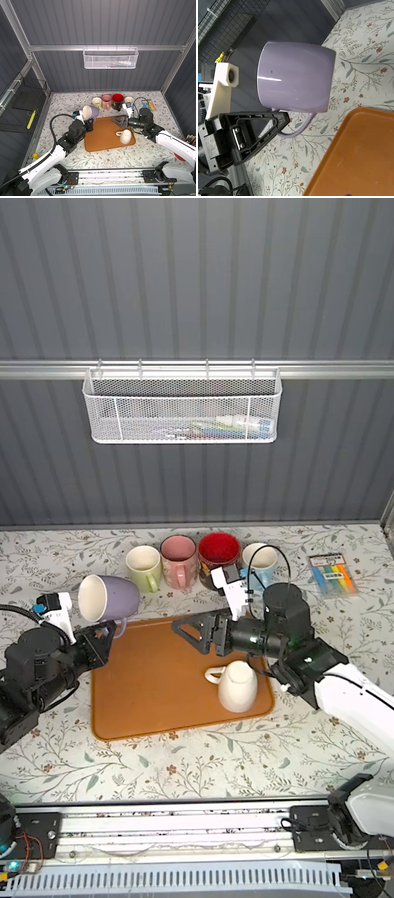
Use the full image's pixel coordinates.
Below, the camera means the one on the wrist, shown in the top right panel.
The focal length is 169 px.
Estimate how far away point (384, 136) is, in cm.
31.6
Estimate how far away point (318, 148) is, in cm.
42.7
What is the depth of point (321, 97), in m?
0.186
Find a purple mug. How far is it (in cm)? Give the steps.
Pixel: (295, 75)
Endpoints: (257, 84), (329, 95)
Size in pixels = √((329 - 257)² + (95 - 84)²) = 73 px
Real size ≈ 8.4 cm
Distance from the camera = focal length × real size / size in pixels = 169 × 8.4 / 73 = 19.4 cm
